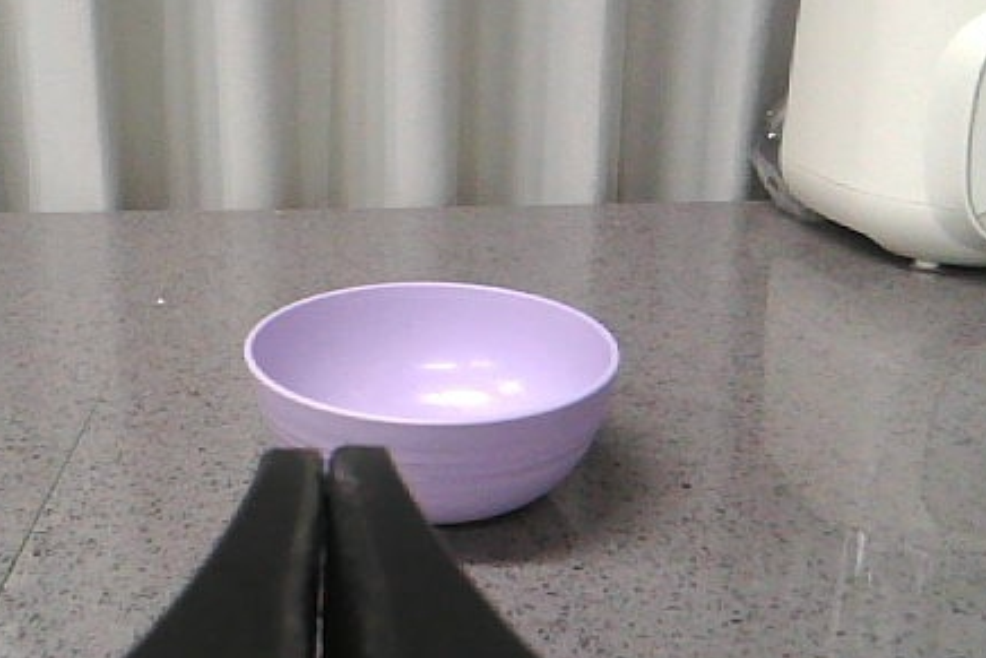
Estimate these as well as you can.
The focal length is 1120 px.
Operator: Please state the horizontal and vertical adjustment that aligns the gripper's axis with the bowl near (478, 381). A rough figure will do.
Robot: right 6 centimetres, down 14 centimetres
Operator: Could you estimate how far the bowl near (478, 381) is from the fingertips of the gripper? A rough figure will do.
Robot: 34 centimetres
